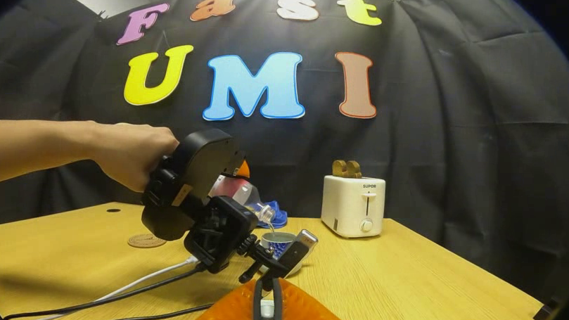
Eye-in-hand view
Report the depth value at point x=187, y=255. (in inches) 14.4 inches
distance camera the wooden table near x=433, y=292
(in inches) 8.6 inches
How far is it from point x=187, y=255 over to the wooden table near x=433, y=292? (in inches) 17.2 inches
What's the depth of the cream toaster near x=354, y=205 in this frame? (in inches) 20.2 inches
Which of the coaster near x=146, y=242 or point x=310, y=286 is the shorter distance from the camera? point x=310, y=286
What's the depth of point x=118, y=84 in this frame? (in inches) 29.3 inches
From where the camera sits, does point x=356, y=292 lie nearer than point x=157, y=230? no
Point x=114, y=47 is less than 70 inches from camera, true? yes
